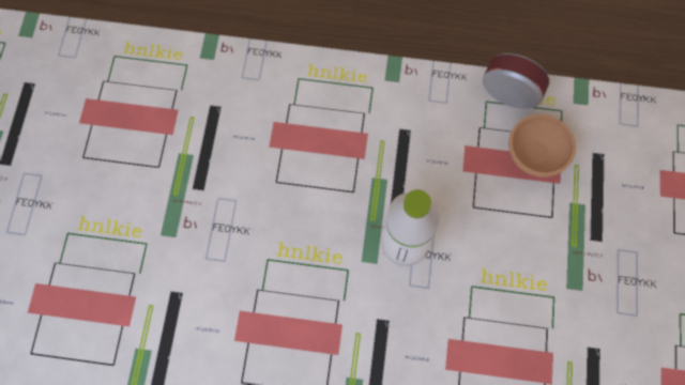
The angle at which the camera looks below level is 71°.
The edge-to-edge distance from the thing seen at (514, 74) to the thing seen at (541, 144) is 11 millimetres.
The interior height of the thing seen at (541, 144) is 28 millimetres.
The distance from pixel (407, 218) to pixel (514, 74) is 272 millimetres.
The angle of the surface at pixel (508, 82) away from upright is 0°.
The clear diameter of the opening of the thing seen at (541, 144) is 80 millimetres.
